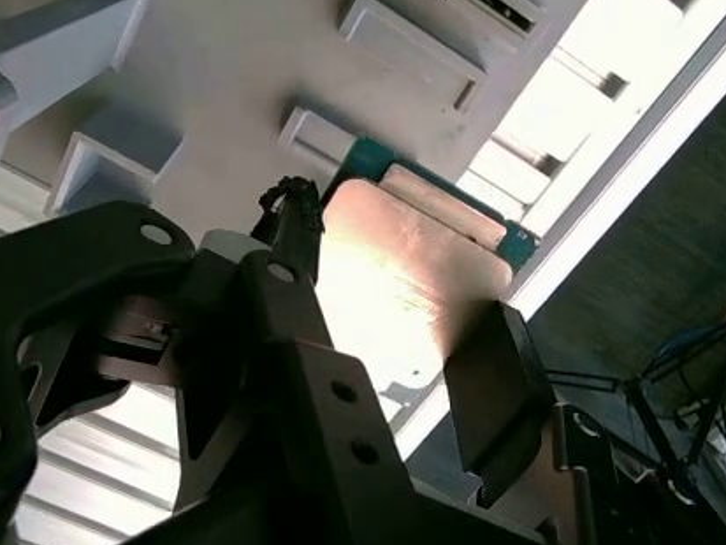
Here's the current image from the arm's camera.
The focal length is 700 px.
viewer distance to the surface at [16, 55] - 17.1 cm.
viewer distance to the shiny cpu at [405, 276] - 15.1 cm.
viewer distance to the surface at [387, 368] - 16.2 cm.
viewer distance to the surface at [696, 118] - 29.4 cm.
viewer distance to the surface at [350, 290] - 15.1 cm.
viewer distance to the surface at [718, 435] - 120.9 cm.
